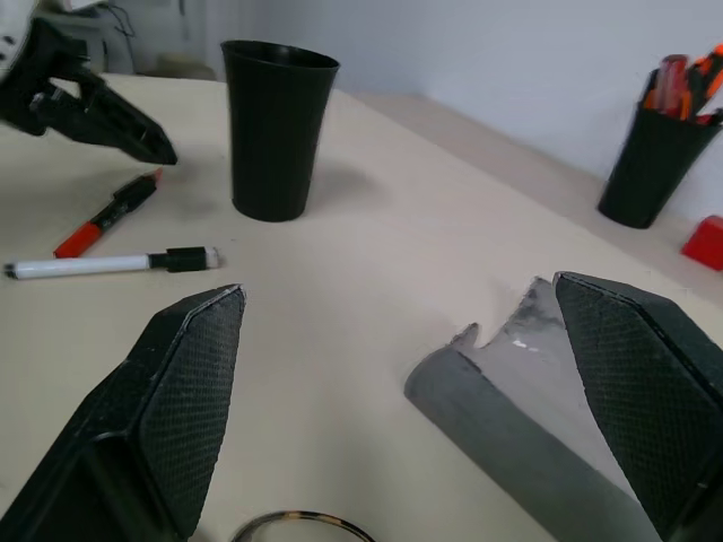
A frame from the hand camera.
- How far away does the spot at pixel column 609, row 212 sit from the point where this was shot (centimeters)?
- Somewhere near 48.9 centimeters.
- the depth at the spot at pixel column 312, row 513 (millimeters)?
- Close to 171 millimeters.
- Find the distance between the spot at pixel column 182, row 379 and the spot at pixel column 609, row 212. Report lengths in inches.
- About 20.7 inches.
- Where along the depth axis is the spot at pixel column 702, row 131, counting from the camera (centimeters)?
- Close to 42.6 centimeters.
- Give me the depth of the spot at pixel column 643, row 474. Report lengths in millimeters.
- I'd estimate 70 millimeters.
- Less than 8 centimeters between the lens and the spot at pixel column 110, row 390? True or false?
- True
